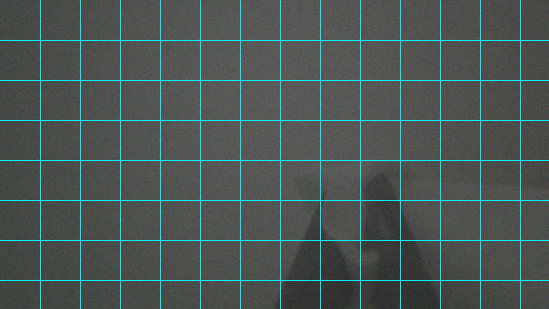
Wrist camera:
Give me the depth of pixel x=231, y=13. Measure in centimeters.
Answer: 30.3 cm.
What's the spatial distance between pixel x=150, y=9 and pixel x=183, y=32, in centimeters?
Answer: 2.5 cm.
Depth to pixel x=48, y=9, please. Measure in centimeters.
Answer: 30.0 cm.
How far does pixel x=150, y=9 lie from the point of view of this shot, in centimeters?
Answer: 30.2 cm.
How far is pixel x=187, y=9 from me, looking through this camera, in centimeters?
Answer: 30.2 cm.
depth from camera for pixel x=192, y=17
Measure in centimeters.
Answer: 30.4 cm.
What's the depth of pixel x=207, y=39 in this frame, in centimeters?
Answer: 30.9 cm.
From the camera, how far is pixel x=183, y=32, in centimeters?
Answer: 30.7 cm.
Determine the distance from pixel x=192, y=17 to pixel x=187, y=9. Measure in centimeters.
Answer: 0.6 cm.
